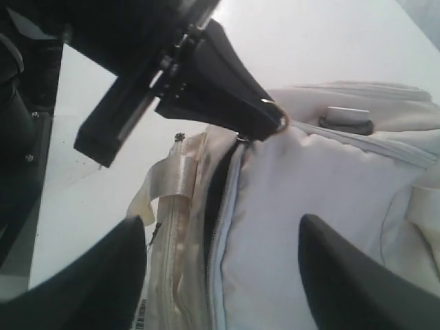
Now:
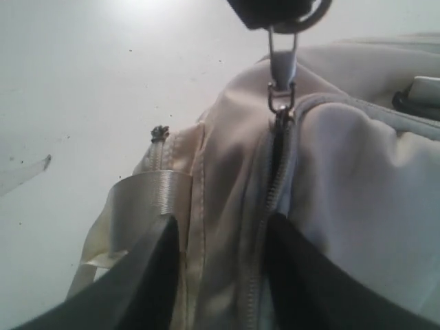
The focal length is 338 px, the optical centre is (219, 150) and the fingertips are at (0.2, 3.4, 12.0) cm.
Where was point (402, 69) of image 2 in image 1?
[323, 102]
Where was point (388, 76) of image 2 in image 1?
[315, 106]
